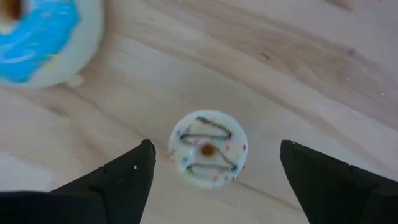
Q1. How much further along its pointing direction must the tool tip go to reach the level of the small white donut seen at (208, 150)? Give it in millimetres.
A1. 6 millimetres.

